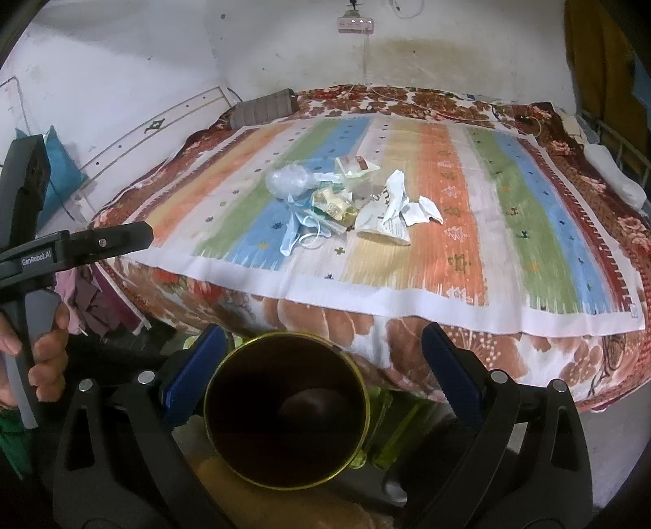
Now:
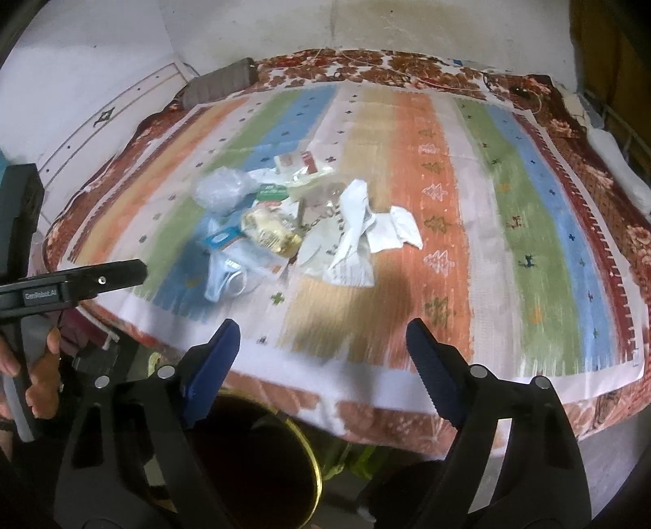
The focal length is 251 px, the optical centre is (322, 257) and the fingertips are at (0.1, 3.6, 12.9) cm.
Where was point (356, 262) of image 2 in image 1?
[399, 222]
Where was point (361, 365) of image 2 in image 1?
[406, 291]
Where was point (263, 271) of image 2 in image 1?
[327, 234]
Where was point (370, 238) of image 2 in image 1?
[405, 217]
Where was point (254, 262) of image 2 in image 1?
[321, 227]
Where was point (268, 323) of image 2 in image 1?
[333, 266]
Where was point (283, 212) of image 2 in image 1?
[342, 195]
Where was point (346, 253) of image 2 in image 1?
[392, 214]
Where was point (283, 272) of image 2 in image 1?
[343, 235]
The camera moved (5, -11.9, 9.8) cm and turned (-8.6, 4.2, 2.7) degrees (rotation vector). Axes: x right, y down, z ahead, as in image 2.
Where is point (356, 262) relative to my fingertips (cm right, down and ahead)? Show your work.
Same point in image 1: (399, 222)
Lens distortion: small
With the camera's turn undone = (399, 222) rotated by (8.6, -4.2, -2.7) degrees = (379, 180)
Parallax in y = 180 - 262 = -82 px
Pixels from centre = 180 - 257 = -77 px
Depth = (focal length · move down - pixels from centre · move ahead) / parallax = (251 · (-11.9) - (-77) · 9.8) / (-82) = (-2986.9 - (-754.6)) / (-82) = -2232.3 / (-82) = 27.2 cm
Right of the camera = (x - centre x) · depth / focal length = (356 - 322) · 27.2 / 251 = 3.7 cm
Down from the camera = (y - centre y) · depth / focal length = (262 - 257) · 27.2 / 251 = 0.5 cm
Offset = (right, down, depth) - fingertips = (3.7, 0.5, 27.2) - (0.1, 3.6, 12.9) = (3.6, -3.1, 14.3) cm
Between the fingers? no
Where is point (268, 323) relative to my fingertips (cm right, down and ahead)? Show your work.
Same point in image 1: (333, 266)
Lens distortion: small
With the camera's turn undone = (333, 266) rotated by (8.6, -4.2, -2.7) degrees = (314, 228)
Parallax in y = 228 - 323 = -95 px
Pixels from centre = 228 - 257 = -29 px
Depth = (focal length · move down - pixels from centre · move ahead) / parallax = (251 · (-11.9) - (-29) · 9.8) / (-95) = (-2986.9 - (-284.2)) / (-95) = -2702.7 / (-95) = 28.4 cm
Right of the camera ≈ -6.4 cm
Down from the camera ≈ 7.7 cm
Offset = (right, down, depth) - fingertips = (-6.4, 7.7, 28.4) - (0.1, 3.6, 12.9) = (-6.5, 4.1, 15.5) cm
Between the fingers? no
